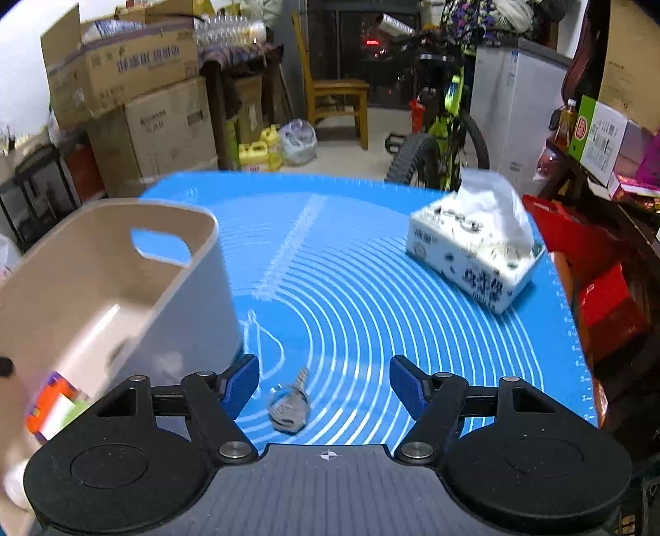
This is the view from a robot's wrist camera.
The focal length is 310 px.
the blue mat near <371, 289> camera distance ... 306 mm
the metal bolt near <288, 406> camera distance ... 217 mm
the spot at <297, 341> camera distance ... 264 mm
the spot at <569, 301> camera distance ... 444 mm
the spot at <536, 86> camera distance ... 797 mm
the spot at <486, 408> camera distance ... 82 mm
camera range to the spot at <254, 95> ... 1315 mm
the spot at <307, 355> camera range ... 253 mm
